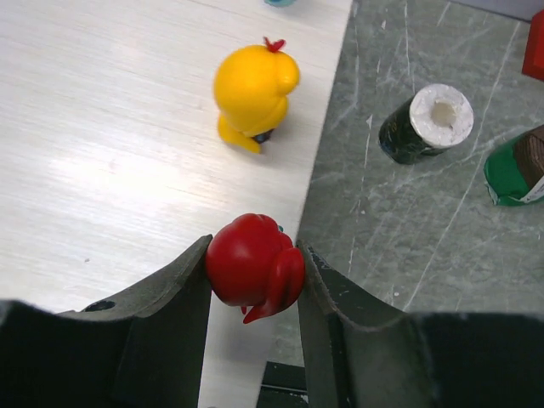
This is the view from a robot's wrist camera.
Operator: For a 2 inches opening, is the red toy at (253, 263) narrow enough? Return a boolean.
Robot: true
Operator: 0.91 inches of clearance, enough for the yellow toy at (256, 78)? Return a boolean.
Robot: false
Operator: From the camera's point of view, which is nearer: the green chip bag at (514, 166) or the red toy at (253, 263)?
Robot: the red toy
